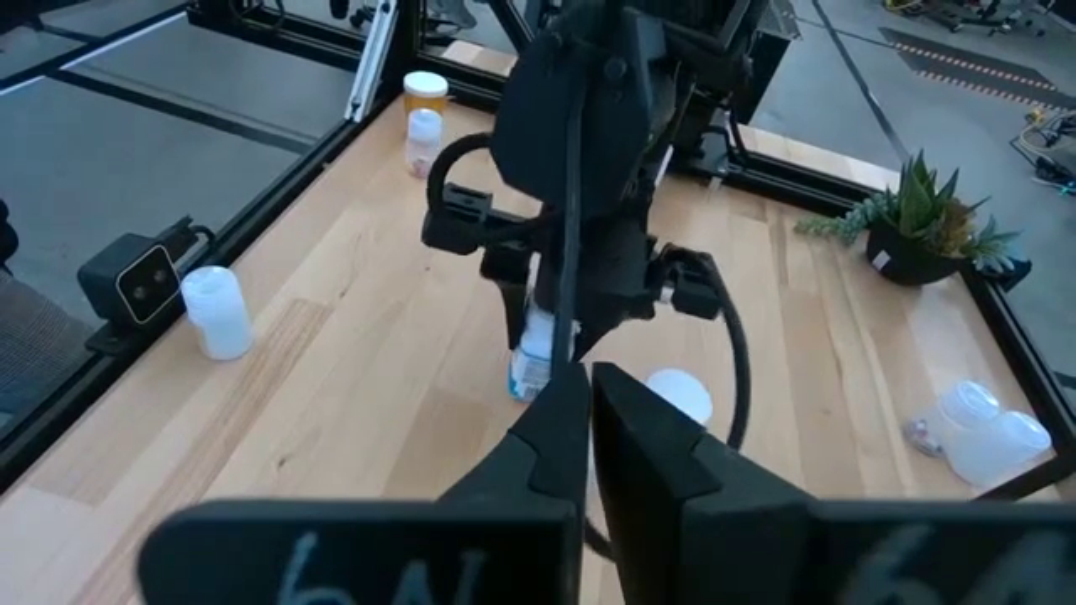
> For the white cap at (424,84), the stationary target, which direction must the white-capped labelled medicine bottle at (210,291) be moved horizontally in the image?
Right.
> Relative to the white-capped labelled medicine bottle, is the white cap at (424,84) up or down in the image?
Up.
